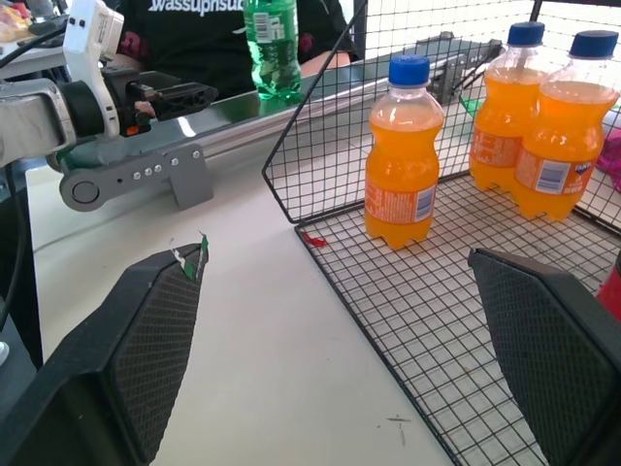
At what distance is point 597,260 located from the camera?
31.5cm

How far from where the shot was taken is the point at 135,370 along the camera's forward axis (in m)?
0.063

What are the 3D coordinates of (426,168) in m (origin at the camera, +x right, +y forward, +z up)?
(0.095, 0.303, 0.051)

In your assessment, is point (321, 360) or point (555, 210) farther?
point (555, 210)

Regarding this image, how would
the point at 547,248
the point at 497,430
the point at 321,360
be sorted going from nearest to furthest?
the point at 497,430 < the point at 321,360 < the point at 547,248

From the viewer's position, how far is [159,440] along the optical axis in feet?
0.232

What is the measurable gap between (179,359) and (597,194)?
44.8 centimetres

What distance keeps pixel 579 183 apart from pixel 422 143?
0.544 ft

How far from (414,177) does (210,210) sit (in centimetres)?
23.1

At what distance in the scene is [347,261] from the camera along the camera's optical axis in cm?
34.4

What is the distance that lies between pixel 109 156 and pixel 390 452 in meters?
0.356

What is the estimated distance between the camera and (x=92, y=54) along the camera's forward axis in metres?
0.321

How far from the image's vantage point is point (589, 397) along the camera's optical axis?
6.0cm

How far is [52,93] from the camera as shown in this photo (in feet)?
1.016

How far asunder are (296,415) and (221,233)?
0.207 metres

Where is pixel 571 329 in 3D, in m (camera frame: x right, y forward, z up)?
(0.044, 0.064, -0.016)

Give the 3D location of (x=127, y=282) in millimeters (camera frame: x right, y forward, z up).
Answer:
(-35, 73, -9)

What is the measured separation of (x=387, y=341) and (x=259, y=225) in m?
0.184

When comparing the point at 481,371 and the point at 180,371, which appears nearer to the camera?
the point at 180,371

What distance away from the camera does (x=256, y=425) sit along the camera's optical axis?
9.34 inches

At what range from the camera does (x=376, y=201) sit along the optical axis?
0.328m

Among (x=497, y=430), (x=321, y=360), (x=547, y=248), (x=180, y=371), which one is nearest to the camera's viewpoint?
(x=180, y=371)

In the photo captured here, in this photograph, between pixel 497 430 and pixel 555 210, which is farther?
pixel 555 210
